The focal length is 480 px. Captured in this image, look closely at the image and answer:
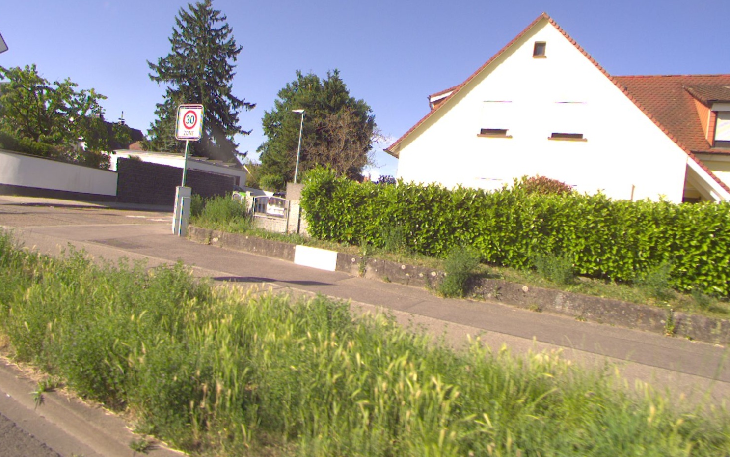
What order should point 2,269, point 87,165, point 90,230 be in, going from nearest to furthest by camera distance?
point 2,269 → point 90,230 → point 87,165

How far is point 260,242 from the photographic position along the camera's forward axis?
10.3 m

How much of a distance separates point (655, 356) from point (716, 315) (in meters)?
1.88

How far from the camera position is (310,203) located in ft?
33.8

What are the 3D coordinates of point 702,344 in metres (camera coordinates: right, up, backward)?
(4.53, -1.50, -6.88)

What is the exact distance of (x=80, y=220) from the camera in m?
13.3

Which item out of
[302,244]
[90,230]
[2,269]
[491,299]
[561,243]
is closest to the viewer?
[2,269]

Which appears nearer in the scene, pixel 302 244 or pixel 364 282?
pixel 364 282

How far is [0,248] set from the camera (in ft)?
17.6

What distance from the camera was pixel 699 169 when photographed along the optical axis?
14.8 meters

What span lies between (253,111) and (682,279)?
175 ft

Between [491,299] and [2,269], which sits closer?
[2,269]

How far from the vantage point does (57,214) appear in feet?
45.8

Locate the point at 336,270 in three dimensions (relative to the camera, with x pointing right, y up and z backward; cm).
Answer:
(-58, -78, -945)

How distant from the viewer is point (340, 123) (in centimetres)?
4246

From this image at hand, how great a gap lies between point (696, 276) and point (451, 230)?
12.7 ft

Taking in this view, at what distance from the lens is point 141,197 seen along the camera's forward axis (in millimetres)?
21858

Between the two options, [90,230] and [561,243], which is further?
[90,230]

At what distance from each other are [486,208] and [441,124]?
8.99 metres

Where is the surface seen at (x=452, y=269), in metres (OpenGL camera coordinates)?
(1.44, -0.65, -8.17)

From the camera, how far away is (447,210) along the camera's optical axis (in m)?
9.34

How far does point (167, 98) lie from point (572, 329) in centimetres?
5558

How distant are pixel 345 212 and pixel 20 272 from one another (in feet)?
19.4
